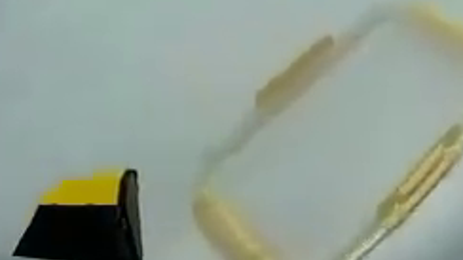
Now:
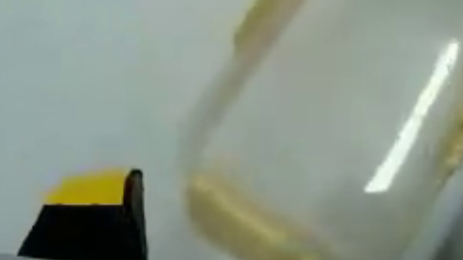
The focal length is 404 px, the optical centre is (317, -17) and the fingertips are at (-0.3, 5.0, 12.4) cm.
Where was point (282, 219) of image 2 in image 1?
[261, 237]
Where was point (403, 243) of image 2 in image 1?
out of view
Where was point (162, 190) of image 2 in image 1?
[177, 193]
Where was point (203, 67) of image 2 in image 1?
[231, 112]
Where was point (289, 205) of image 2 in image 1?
[269, 226]
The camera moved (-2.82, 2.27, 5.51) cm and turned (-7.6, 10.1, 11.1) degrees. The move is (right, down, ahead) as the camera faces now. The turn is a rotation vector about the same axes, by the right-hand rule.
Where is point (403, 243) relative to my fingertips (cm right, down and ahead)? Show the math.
Same point in image 1: out of view, so can't triangulate
Depth ≈ 13.3 cm
Right of the camera ≈ 3.4 cm
Down from the camera ≈ 10.3 cm
Offset = (right, down, depth) - fingertips = (3.4, 10.3, 13.3) - (-0.3, 5.0, 12.4) = (3.7, 5.3, 0.9) cm
Between the fingers? no
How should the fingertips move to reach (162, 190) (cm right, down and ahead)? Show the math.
Same point in image 1: (177, 193)
Lens distortion: too large to triangulate
Depth ≈ 15.7 cm
Right of the camera ≈ -7.1 cm
Down from the camera ≈ 9.5 cm
Offset = (right, down, depth) - fingertips = (-7.1, 9.5, 15.7) - (-0.3, 5.0, 12.4) = (-6.8, 4.5, 3.3) cm
Between the fingers? no
